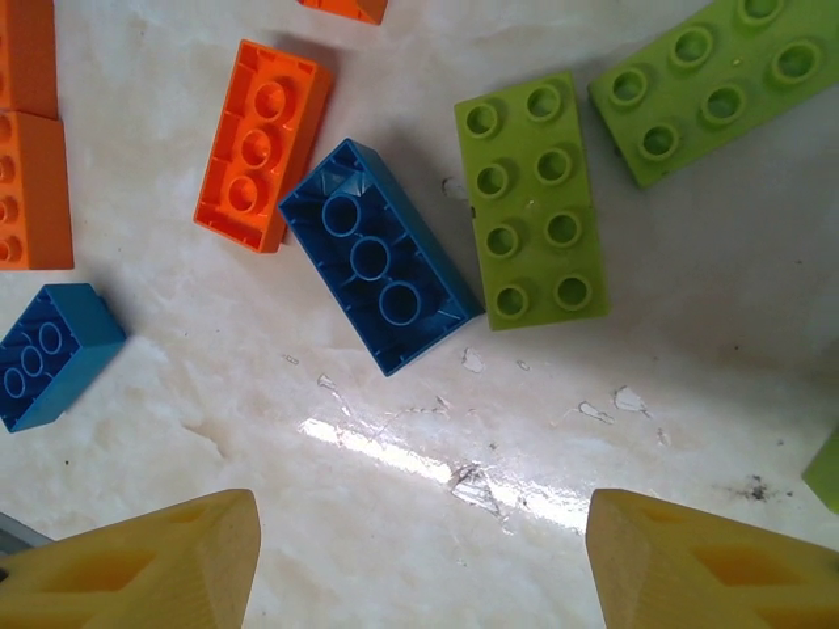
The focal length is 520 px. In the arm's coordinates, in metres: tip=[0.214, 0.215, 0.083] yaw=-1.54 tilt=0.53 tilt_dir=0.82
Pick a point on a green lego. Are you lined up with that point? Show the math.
Green lego: at (747, 59)
Going straight down, the gripper lands at: (512, 413)
Gap right in the image: about 0.058 m
Gap up in the image: about 0.095 m
Image right, in the arm's axes = (cos(yaw), sin(yaw)) = (cos(-1.54), sin(-1.54)) = (0.031, -1.000)
Image up, in the arm's axes = (-sin(yaw), cos(yaw)) = (1.000, 0.031)
Move = gap right * image right + gap up * image up = 0.058 * (0.031, -1.000) + 0.095 * (1.000, 0.031) = (0.097, -0.055) m
Goal = tip + move = (0.214, 0.215) + (0.097, -0.055) = (0.311, 0.160) m
Distance to move = sqrt(0.097^2 + (-0.055)^2) = 0.112 m
Lined up (within 0.02 m)? 0.112 >= 0.02, so no
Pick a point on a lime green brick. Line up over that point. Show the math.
Lime green brick: at (534, 223)
Going straight down, the gripper lands at: (512, 413)
Gap right in the image: about 0.009 m
Gap up in the image: about 0.057 m
Image right, in the arm's axes = (cos(yaw), sin(yaw)) = (cos(-1.54), sin(-1.54)) = (0.031, -1.000)
Image up, in the arm's axes = (-sin(yaw), cos(yaw)) = (1.000, 0.031)
Move = gap right * image right + gap up * image up = 0.009 * (0.031, -1.000) + 0.057 * (1.000, 0.031) = (0.057, -0.007) m
Goal = tip + move = (0.214, 0.215) + (0.057, -0.007) = (0.271, 0.208) m
Distance to move = sqrt(0.057^2 + (-0.007)^2) = 0.057 m
Lined up before moving (within 0.02 m)? 0.057 >= 0.02, so no
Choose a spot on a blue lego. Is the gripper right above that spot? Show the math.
Blue lego: at (403, 295)
Going straight down, the gripper lands at: (512, 413)
Gap right in the image: about -0.031 m
Gap up in the image: about 0.038 m
Image right, in the arm's axes = (cos(yaw), sin(yaw)) = (cos(-1.54), sin(-1.54)) = (0.031, -1.000)
Image up, in the arm's axes = (-sin(yaw), cos(yaw)) = (1.000, 0.031)
Move = gap right * image right + gap up * image up = -0.031 * (0.031, -1.000) + 0.038 * (1.000, 0.031) = (0.037, 0.032) m
Goal = tip + move = (0.214, 0.215) + (0.037, 0.032) = (0.251, 0.247) m
Distance to move = sqrt(0.037^2 + 0.032^2) = 0.049 m
Lined up (within 0.02 m)? 0.049 >= 0.02, so no
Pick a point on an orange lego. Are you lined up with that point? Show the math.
Orange lego: at (275, 104)
Going straight down, the gripper lands at: (512, 413)
Gap right in the image: about -0.080 m
Gap up in the image: about 0.103 m
Image right, in the arm's axes = (cos(yaw), sin(yaw)) = (cos(-1.54), sin(-1.54)) = (0.031, -1.000)
Image up, in the arm's axes = (-sin(yaw), cos(yaw)) = (1.000, 0.031)
Move = gap right * image right + gap up * image up = -0.080 * (0.031, -1.000) + 0.103 * (1.000, 0.031) = (0.101, 0.083) m
Goal = tip + move = (0.214, 0.215) + (0.101, 0.083) = (0.315, 0.298) m
Distance to move = sqrt(0.101^2 + 0.083^2) = 0.131 m
Lined up (within 0.02 m)? 0.131 >= 0.02, so no
